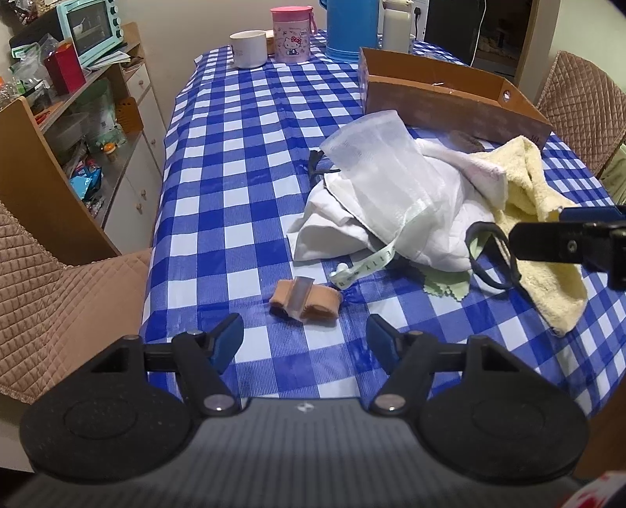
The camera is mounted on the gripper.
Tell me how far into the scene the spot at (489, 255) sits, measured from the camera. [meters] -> 0.257m
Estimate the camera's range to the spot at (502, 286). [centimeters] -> 22.1cm
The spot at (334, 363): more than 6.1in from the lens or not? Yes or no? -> Yes
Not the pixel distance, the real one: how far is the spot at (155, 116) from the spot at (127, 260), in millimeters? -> 921mm
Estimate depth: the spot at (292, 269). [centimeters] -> 25.5cm
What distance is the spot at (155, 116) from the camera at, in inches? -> 47.5in
